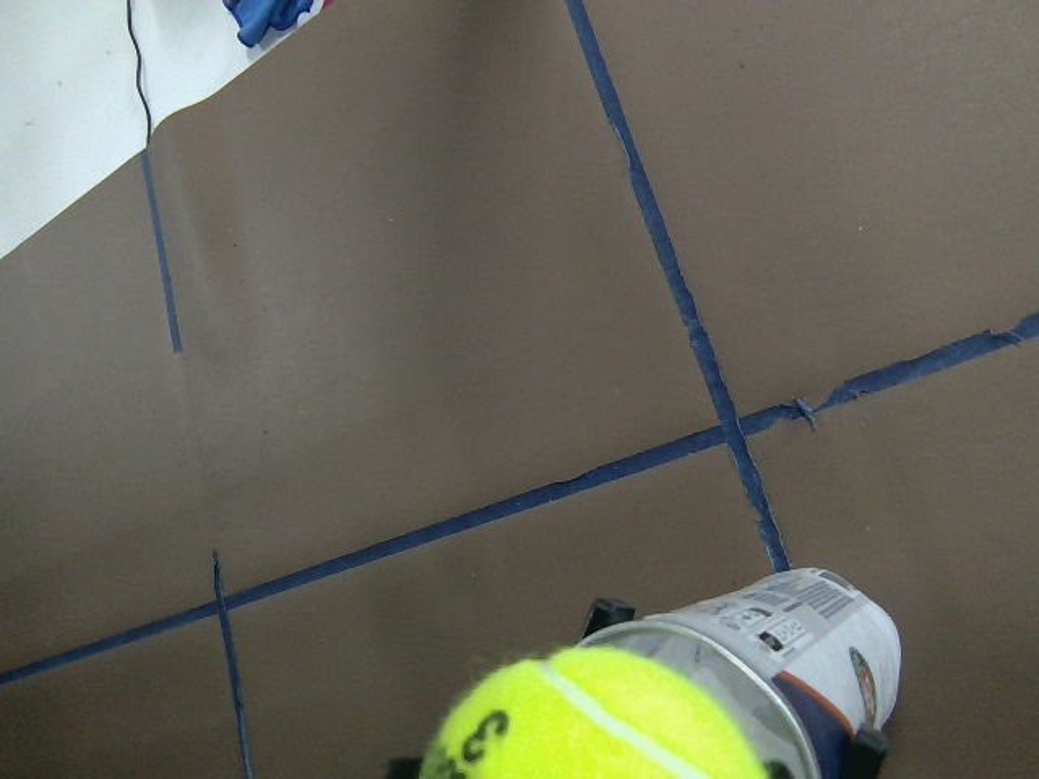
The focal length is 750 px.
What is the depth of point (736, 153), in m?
0.41
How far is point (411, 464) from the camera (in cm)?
49.1
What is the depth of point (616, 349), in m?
0.43
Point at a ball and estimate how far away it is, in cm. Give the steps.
Location: (604, 713)
Endpoints: (450, 713), (726, 713)
Apparent size = 726 − 450 = 276 px
True size ≈ 5.2 cm
Depth = focal length × true size ÷ apparent size = 750 × 5.2 ÷ 276 = 14.1 cm
